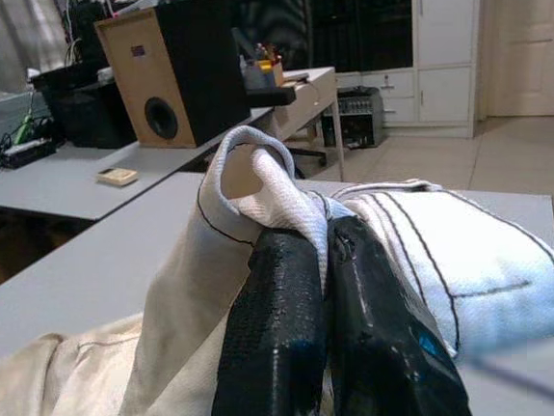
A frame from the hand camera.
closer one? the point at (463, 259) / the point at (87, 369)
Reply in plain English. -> The point at (463, 259) is in front.
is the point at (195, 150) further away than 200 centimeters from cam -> No.
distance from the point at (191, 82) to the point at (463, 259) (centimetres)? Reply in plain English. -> approx 92.9 centimeters
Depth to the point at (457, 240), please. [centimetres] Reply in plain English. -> 9.6 centimeters.
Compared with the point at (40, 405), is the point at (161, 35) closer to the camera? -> No.
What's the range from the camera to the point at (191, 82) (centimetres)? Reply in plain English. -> About 93.1 centimeters.
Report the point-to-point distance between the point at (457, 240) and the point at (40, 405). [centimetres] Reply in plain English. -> Estimated: 39.2 centimeters.
